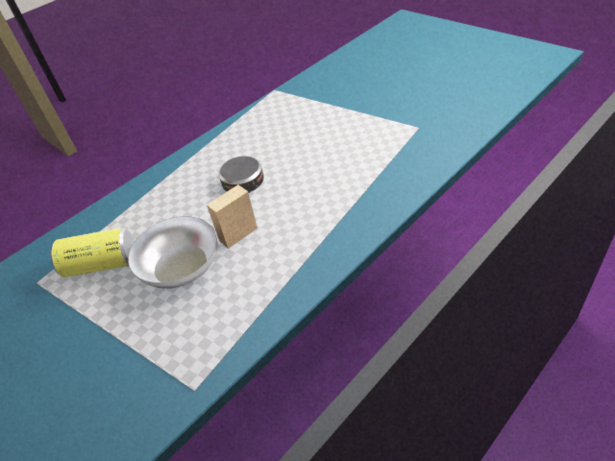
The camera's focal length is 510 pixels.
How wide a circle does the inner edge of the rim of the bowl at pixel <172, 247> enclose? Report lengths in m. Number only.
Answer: 0.145
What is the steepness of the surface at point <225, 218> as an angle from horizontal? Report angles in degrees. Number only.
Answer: 90
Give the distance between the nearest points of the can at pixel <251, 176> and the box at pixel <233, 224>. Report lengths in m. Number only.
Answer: 0.075
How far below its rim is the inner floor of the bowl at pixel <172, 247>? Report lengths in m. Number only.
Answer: 0.043
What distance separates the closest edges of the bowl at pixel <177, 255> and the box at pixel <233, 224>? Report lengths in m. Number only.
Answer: 0.006
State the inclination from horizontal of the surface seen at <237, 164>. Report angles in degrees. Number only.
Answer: 0
